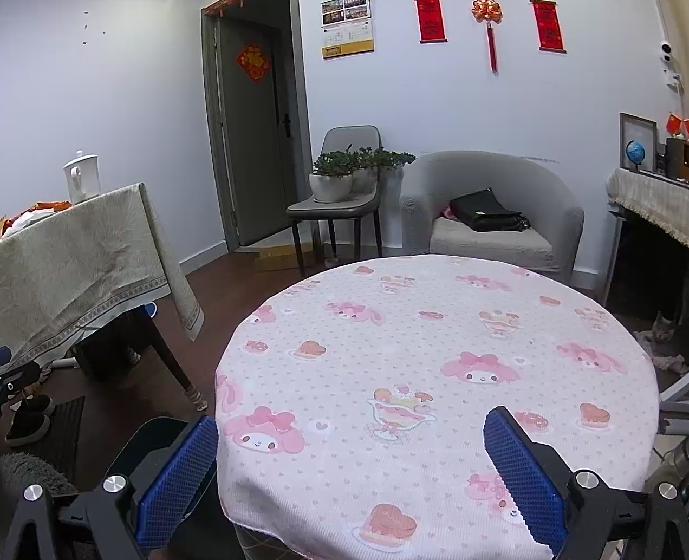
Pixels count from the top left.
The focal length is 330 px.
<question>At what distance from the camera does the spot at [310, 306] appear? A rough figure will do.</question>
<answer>43 centimetres</answer>
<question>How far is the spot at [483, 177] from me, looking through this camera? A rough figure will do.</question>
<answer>149 centimetres</answer>
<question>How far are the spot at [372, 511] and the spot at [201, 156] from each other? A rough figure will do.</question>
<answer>255 centimetres</answer>
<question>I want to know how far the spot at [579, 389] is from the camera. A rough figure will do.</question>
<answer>24 centimetres</answer>
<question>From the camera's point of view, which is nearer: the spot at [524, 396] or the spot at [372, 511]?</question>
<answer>the spot at [372, 511]</answer>
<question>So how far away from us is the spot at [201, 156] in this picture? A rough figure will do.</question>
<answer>220 centimetres</answer>
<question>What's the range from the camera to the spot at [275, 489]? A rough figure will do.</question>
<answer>19 centimetres</answer>
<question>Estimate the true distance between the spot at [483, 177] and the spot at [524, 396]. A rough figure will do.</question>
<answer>148 centimetres</answer>
